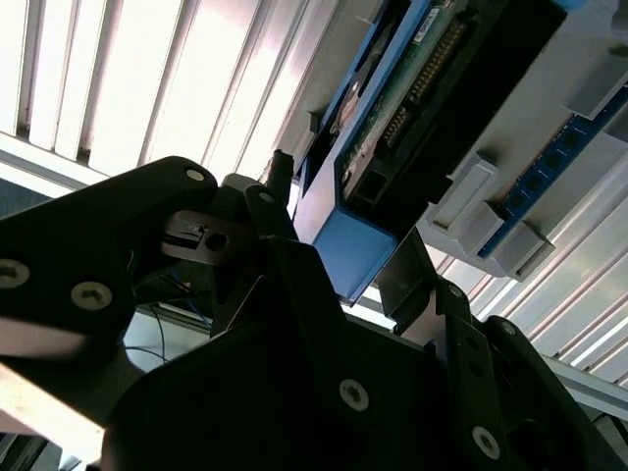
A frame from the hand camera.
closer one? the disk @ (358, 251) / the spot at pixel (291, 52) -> Looks like the disk @ (358, 251).
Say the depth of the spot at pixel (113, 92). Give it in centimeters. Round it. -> The camera is 25 centimeters from the spot at pixel (113, 92).
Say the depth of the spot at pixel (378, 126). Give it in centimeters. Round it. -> It's about 11 centimeters away.
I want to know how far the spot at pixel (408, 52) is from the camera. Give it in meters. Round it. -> Around 0.12 meters.
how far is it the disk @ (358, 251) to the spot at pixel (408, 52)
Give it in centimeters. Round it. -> approx 7 centimeters
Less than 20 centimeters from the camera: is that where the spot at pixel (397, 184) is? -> yes
